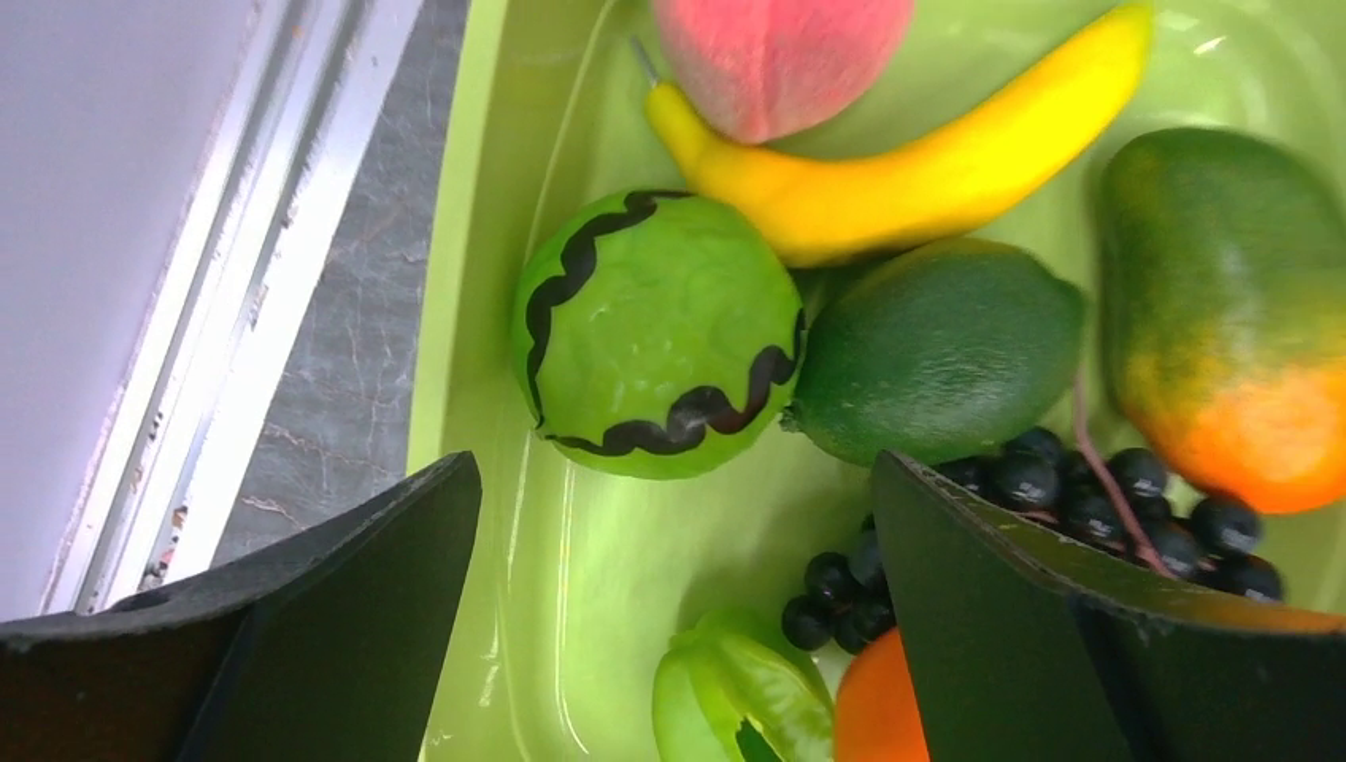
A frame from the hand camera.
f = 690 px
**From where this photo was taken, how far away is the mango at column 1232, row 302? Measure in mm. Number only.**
190

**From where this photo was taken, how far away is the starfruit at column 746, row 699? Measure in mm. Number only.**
203

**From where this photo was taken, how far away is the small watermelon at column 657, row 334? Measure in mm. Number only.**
161

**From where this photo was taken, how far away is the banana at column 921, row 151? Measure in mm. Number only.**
201

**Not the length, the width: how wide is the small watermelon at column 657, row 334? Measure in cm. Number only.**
7.5

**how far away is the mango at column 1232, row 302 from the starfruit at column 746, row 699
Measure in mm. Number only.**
178

